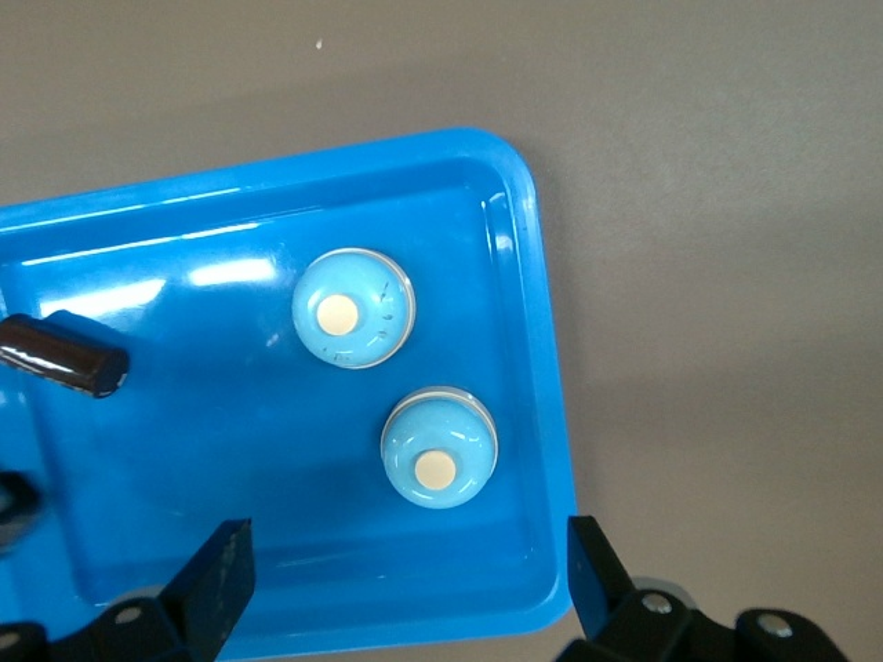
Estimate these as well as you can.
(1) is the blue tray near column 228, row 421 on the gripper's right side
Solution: no
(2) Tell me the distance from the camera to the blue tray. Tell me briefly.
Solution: Around 31.1 centimetres.
